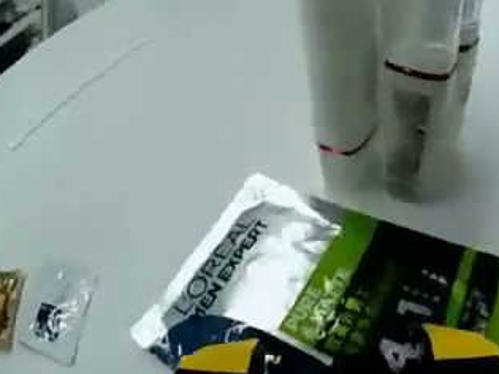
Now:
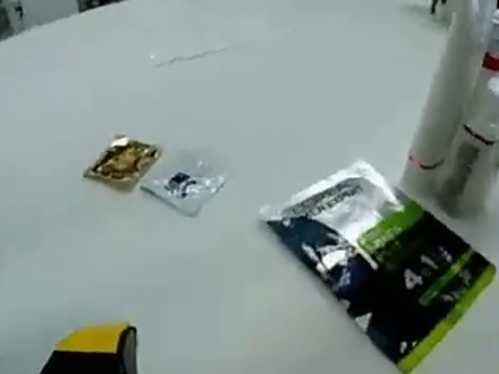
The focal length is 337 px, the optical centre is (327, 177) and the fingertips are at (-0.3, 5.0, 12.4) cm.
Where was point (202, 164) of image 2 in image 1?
[62, 276]
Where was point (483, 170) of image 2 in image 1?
[444, 122]
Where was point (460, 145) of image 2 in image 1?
[392, 95]
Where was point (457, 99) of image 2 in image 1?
[356, 26]
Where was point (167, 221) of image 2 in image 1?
out of view
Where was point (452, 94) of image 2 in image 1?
[343, 22]
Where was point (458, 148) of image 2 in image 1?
[392, 100]
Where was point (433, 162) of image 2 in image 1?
[360, 140]
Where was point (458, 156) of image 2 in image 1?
[397, 113]
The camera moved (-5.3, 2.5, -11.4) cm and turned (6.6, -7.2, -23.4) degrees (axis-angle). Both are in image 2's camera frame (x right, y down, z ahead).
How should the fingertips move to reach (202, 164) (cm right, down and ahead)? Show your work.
Match in image 1: (62, 276)
Lens distortion: too large to triangulate
Depth by eye ~ 29.3 cm
Right of the camera ~ -11.4 cm
Down from the camera ~ -1.2 cm
From the fingertips = (right, down, depth) - fingertips = (-11.4, -1.2, 29.3) - (-0.3, 5.0, 12.4) = (-11.1, -6.2, 16.9) cm
Would closing now pinch that exact spot? no
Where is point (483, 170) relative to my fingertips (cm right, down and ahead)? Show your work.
Match in image 1: (444, 122)
Lens distortion: significant, but it mostly cancels in the depth
Corrected for the turn = (444, 122) rotated by (-6.6, 7.2, 23.4) degrees = (497, 221)
Shift in y = 221 - 170 = 51 px
Pixels from centre = 221 - 177 = 44 px
Depth = (focal length * move down - pixels from centre * move ahead) / shift = (337 * 2.5 - 44 * (-11.4)) / 51 = (842.5 - (-501.6)) / 51 = 1344.1 / 51 = 26.4 cm
Right of the camera ~ 13.3 cm
Down from the camera ~ -0.6 cm
From the fingertips = (right, down, depth) - fingertips = (13.3, -0.6, 26.4) - (-0.3, 5.0, 12.4) = (13.6, -5.6, 14.0) cm
Would closing now pinch that exact spot? no
